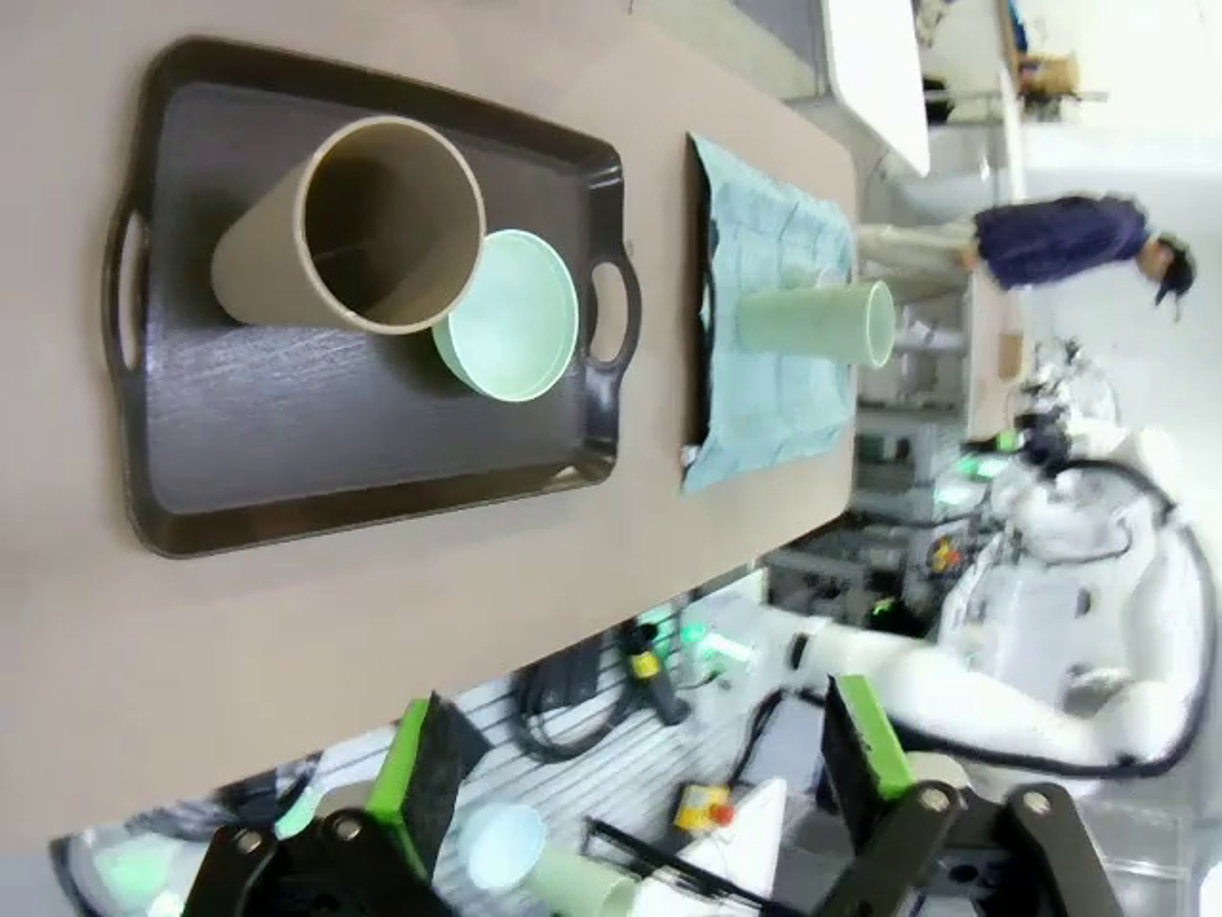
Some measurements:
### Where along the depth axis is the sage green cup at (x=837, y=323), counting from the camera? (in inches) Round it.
The camera is separated from the sage green cup at (x=837, y=323) by 26 inches.

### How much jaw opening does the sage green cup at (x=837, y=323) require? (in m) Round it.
From the image, the width of the sage green cup at (x=837, y=323) is estimated at 0.07 metres.

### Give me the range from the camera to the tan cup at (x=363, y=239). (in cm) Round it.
Along the camera's viewing axis, the tan cup at (x=363, y=239) is 34 centimetres out.

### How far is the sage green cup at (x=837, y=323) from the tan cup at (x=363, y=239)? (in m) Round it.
Going straight from the sage green cup at (x=837, y=323) to the tan cup at (x=363, y=239) covers 0.48 metres.

